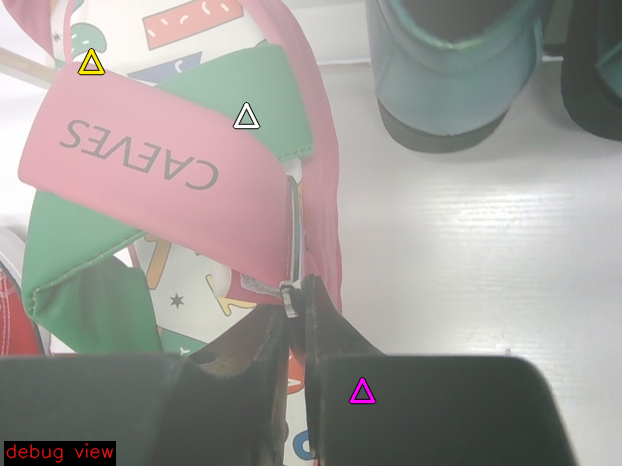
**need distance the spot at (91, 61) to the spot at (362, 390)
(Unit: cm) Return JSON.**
{"answer_cm": 17.2}

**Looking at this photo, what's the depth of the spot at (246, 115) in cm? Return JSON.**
{"answer_cm": 12.5}

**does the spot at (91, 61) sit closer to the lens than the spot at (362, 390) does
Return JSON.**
{"answer": false}

